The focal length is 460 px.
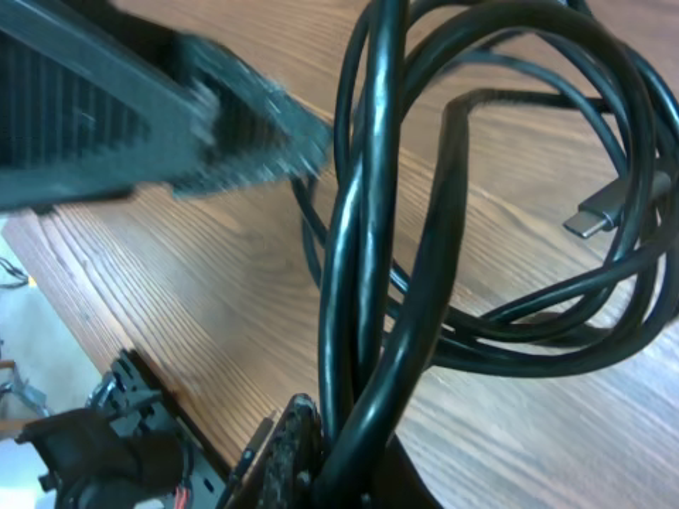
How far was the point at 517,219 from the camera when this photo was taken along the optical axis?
1.299 ft

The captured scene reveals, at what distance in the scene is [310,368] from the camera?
1.499 feet

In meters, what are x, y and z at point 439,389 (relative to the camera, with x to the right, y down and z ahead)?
(0.087, 0.117, 0.396)

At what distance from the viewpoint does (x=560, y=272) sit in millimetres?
370

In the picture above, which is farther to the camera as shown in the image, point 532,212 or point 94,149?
point 532,212

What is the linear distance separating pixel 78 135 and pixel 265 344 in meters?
0.393

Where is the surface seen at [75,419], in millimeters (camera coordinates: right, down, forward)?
(-221, 138, 387)

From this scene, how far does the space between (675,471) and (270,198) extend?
17.13 inches

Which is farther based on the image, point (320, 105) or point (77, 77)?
point (320, 105)

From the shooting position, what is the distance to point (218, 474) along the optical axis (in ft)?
1.482

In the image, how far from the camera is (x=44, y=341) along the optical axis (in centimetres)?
207.7

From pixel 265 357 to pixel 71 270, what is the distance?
14.60 inches

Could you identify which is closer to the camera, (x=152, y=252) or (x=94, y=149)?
(x=94, y=149)

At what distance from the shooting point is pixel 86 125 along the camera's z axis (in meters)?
0.114

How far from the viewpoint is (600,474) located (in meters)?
0.329

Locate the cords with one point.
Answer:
[382, 212]

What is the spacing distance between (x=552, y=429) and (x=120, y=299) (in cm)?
52.5

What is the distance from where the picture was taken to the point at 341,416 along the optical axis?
0.078 metres
